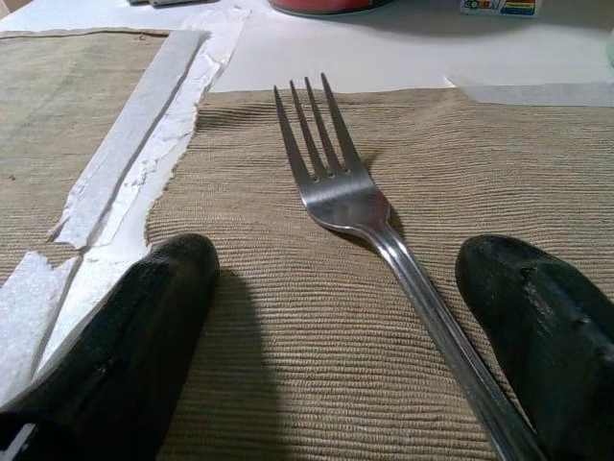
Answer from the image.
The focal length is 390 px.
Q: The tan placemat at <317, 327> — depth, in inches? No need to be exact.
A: 4 in
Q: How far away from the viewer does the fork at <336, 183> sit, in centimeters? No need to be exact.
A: 14 cm
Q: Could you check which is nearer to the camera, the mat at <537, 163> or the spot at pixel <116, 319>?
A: the spot at pixel <116, 319>
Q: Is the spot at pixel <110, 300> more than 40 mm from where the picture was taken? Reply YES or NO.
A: YES
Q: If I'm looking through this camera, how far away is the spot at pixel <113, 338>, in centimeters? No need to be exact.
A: 6 cm
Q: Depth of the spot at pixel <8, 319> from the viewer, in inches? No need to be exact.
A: 4 in
